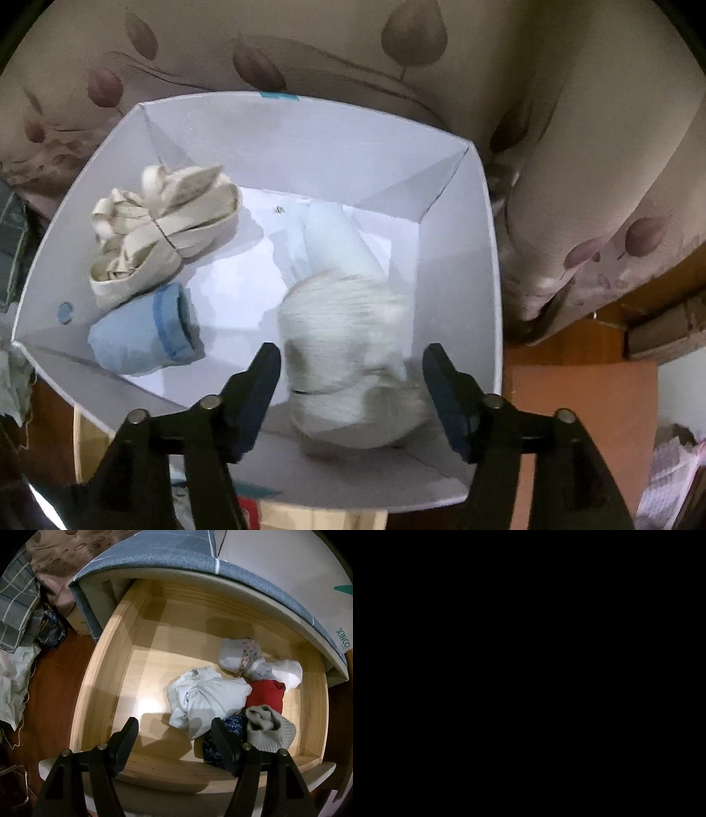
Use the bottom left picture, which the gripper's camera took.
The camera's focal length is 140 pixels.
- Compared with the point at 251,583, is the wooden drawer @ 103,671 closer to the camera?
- no
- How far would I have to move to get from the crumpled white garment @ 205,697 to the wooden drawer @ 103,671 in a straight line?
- 11.8 centimeters
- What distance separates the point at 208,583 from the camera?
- 8.7 centimeters
